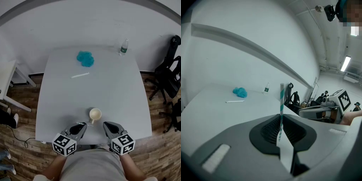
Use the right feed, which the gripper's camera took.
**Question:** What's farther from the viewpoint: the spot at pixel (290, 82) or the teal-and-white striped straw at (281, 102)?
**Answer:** Looks like the spot at pixel (290, 82).

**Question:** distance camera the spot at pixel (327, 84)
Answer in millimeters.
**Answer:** The depth is 2513 mm.

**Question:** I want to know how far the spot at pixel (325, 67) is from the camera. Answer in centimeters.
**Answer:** 226.1 cm, roughly.

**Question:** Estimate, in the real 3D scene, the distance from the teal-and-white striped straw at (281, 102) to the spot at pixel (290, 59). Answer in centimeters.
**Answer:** They're about 132.9 cm apart.

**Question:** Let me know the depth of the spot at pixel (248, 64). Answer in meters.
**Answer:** Roughly 0.842 m from the viewpoint.

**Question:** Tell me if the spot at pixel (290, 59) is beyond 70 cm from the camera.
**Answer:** Yep.

